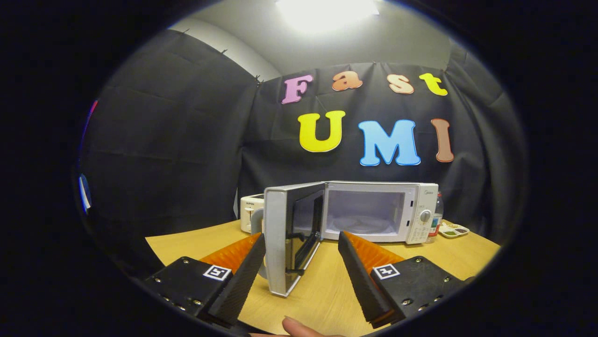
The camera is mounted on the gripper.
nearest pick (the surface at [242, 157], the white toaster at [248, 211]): the white toaster at [248, 211]
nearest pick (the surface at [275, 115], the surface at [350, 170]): the surface at [350, 170]
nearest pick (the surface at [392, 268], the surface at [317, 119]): the surface at [392, 268]
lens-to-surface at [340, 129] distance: 84.7 cm
